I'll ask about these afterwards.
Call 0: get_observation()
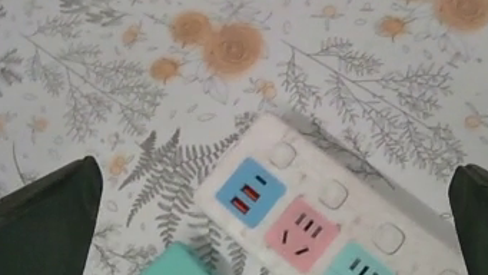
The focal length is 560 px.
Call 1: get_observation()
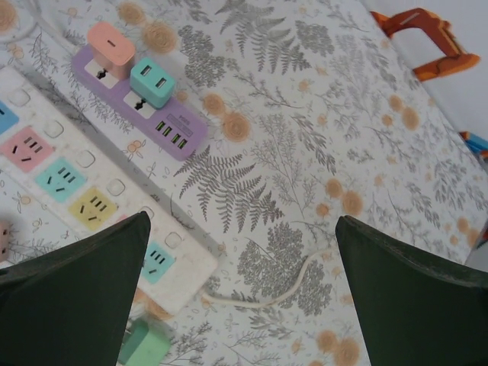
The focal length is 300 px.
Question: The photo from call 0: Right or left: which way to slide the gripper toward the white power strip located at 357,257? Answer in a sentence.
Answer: Relative to my fingers, the white power strip located at 357,257 is on my right.

